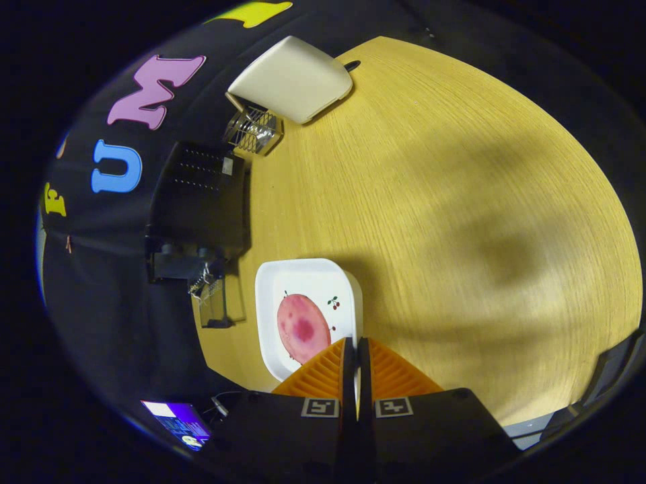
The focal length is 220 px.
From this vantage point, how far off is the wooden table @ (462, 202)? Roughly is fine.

Approximately 6 inches.

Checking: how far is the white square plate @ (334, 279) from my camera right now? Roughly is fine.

The white square plate @ (334, 279) sits about 7 inches away.

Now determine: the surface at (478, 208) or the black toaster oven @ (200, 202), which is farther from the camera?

The black toaster oven @ (200, 202) is more distant.

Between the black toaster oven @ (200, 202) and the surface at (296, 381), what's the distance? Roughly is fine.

That's roughly 14 inches.

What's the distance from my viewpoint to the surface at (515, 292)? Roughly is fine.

4 inches or so.

